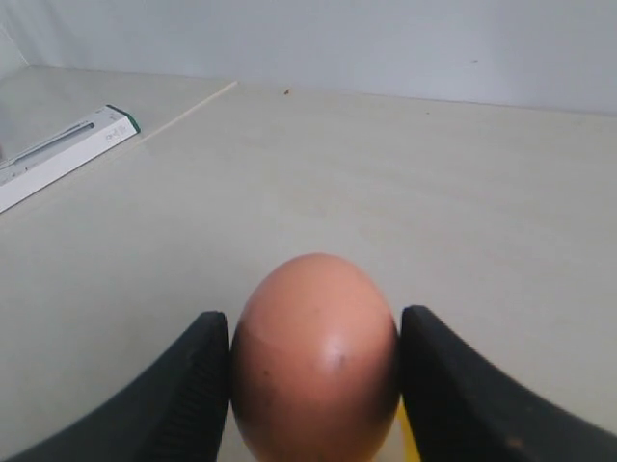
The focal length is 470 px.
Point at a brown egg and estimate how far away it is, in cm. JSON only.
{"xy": [315, 385], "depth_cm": 9.5}
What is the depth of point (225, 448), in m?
0.199
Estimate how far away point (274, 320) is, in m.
0.102
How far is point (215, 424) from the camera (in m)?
0.104
